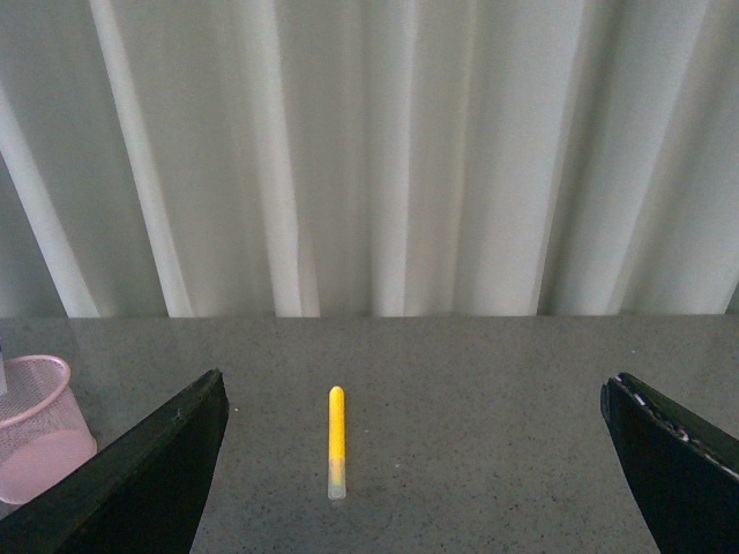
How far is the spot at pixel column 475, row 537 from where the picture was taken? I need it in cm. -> 36.1 cm or so.
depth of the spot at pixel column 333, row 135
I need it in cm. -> Close to 56.2 cm.
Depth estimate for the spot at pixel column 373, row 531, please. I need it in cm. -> Maybe 36.5 cm.
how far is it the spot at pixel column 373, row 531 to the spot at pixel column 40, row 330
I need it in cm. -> My estimate is 54.0 cm.
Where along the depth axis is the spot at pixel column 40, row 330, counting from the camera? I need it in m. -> Maybe 0.625 m.
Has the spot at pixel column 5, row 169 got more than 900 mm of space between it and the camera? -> No.
